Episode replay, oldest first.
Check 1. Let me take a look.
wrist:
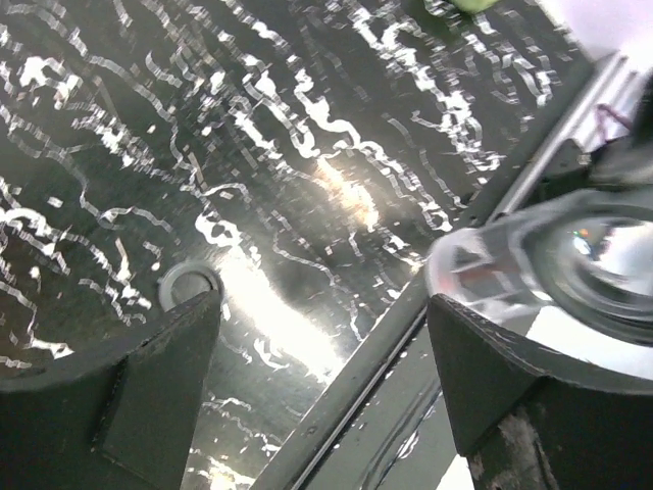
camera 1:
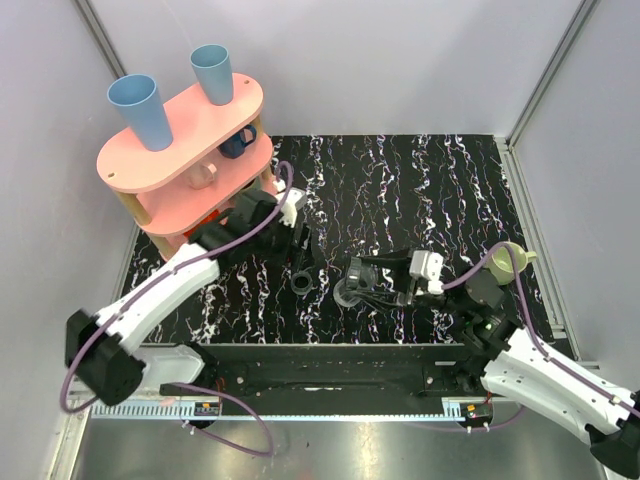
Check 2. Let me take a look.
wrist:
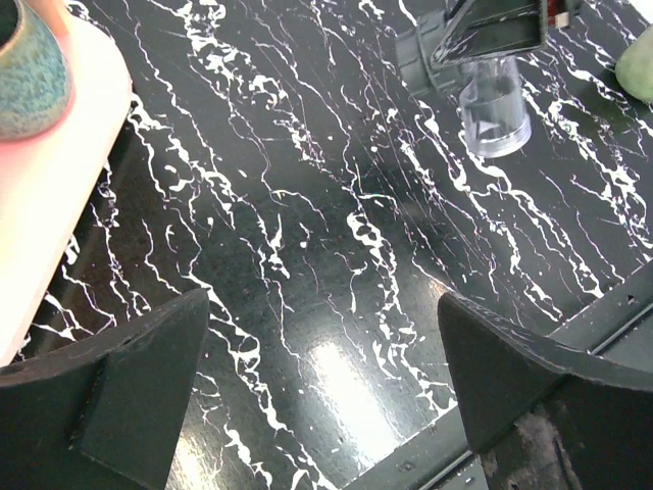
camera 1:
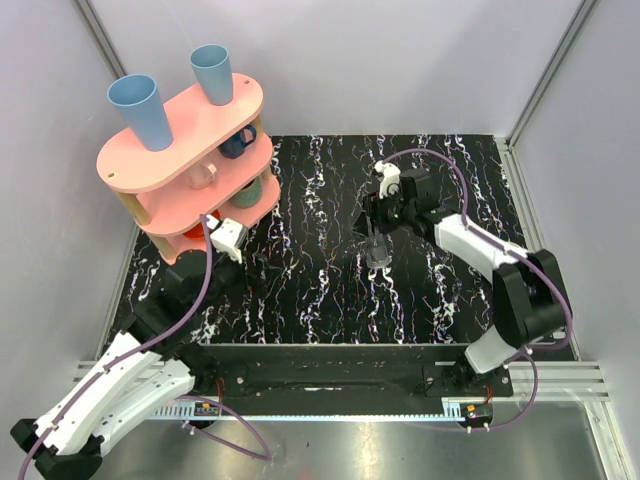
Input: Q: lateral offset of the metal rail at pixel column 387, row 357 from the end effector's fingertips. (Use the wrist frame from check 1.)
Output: Approximately 6.4cm to the right.
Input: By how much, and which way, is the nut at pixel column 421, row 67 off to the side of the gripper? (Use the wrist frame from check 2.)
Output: Roughly 7.5cm to the right.
